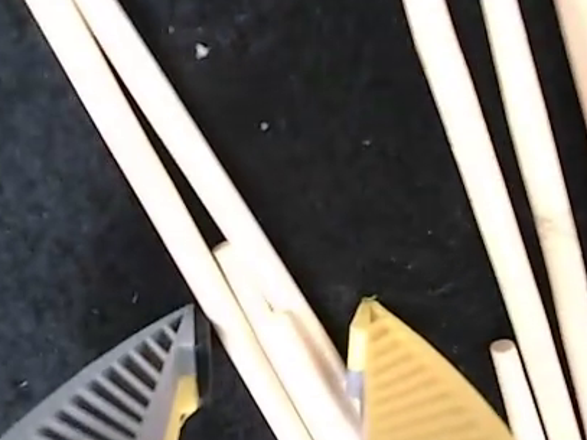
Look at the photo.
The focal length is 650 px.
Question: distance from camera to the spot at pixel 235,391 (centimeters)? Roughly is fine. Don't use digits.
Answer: twelve centimetres

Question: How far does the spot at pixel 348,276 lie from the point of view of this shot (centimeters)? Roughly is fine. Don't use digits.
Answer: eleven centimetres

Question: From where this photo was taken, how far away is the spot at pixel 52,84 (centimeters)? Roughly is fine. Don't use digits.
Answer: ten centimetres

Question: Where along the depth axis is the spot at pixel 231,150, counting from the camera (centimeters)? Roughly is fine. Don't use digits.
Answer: ten centimetres

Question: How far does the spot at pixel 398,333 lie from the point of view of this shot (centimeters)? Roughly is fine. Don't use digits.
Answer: eleven centimetres

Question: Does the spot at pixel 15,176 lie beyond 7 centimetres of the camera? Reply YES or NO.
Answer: YES

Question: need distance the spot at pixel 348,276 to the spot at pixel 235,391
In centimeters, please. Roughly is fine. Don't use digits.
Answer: three centimetres

